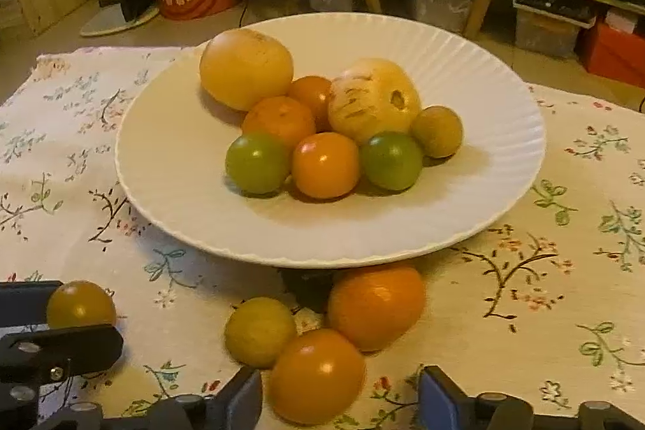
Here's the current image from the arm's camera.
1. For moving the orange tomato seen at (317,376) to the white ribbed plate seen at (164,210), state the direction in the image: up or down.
Up.
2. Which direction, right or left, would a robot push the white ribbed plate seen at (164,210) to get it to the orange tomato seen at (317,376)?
Right.
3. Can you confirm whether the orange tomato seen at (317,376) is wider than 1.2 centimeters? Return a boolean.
True
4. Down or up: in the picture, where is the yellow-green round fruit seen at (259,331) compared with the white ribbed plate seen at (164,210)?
Down.
